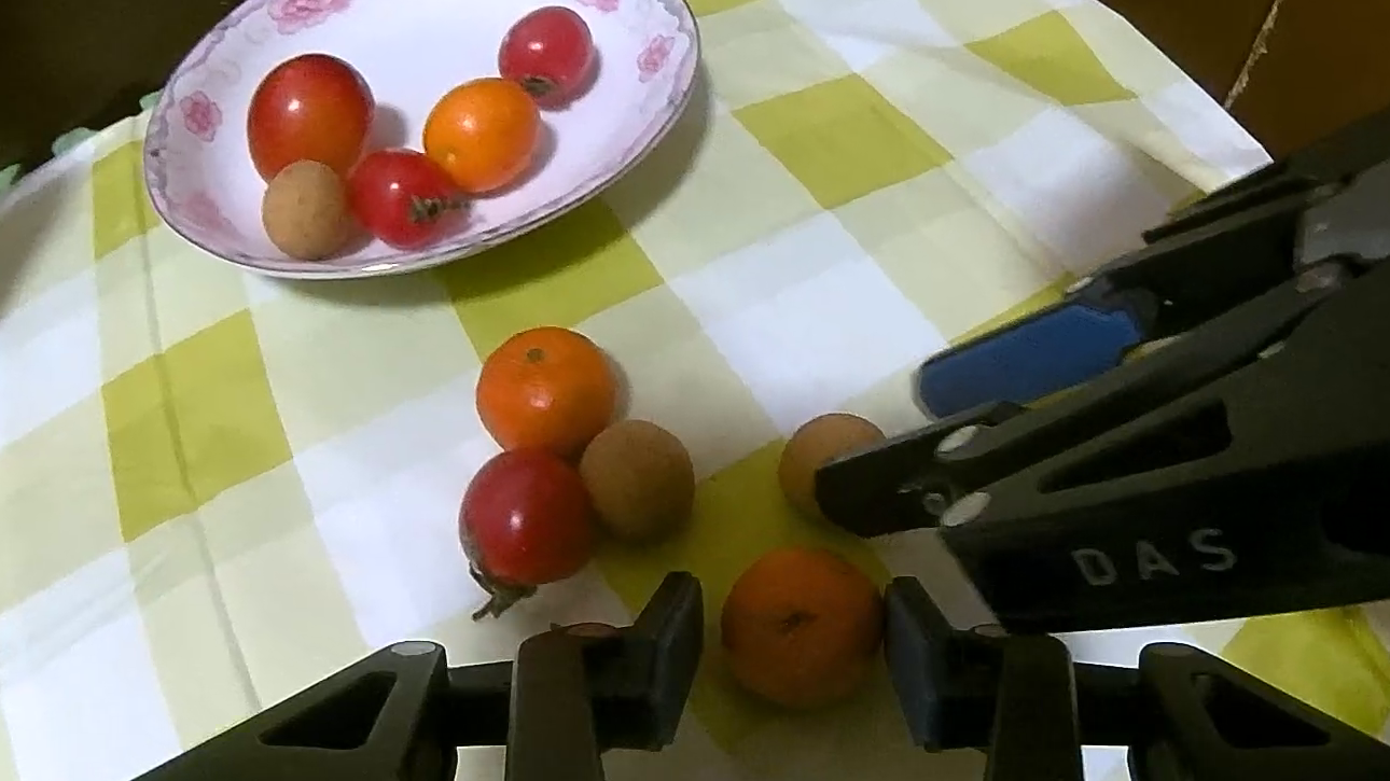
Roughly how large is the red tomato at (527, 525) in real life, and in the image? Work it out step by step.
Physical size ≈ 2.9 cm
Endpoints: (506, 452), (544, 585)
Size in pixels = √((544 - 506)² + (585 - 452)²) = 138 px
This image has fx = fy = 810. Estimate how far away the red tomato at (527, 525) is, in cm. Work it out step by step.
Depth = focal length · physical size / size in pixels = 810 · 2.9 / 138 = 17.0 cm
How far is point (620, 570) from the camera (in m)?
0.179
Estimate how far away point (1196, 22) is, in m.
0.647
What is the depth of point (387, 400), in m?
0.191
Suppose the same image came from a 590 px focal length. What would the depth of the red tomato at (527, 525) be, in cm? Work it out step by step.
Depth = focal length · physical size / size in pixels = 590 · 2.9 / 138 = 12.4 cm
